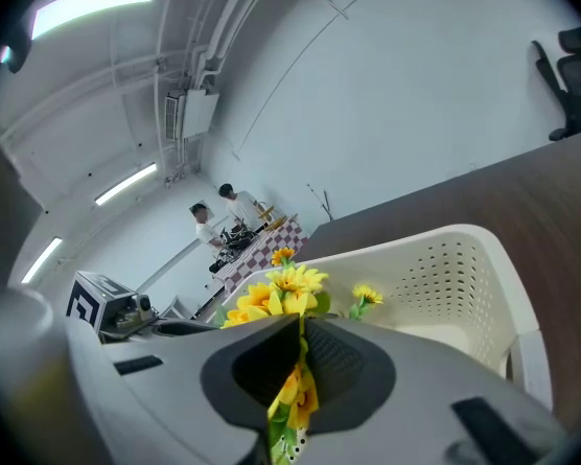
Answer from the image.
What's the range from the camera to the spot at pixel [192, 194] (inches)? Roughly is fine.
Estimated at 142 in.

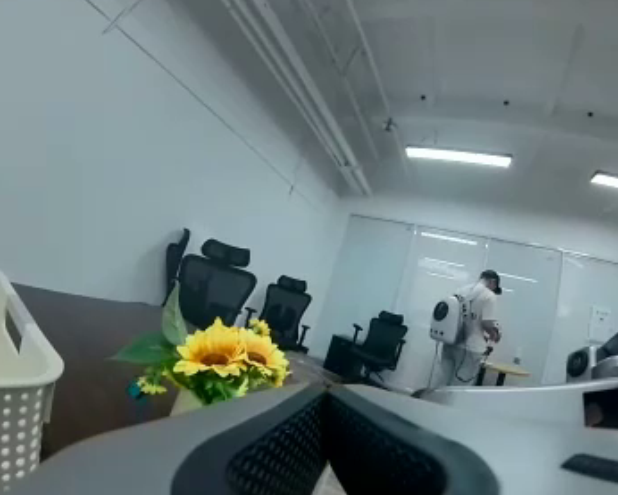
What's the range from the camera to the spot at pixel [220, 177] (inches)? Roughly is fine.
Estimated at 88 in.

